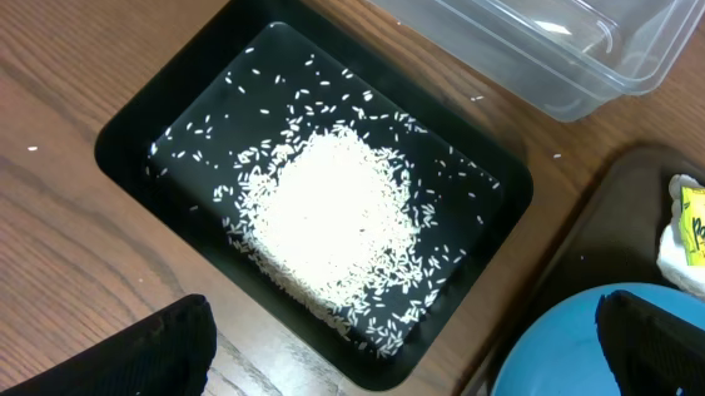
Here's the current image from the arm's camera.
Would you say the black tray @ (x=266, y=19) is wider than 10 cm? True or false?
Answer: true
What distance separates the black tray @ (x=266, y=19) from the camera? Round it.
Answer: 13 in
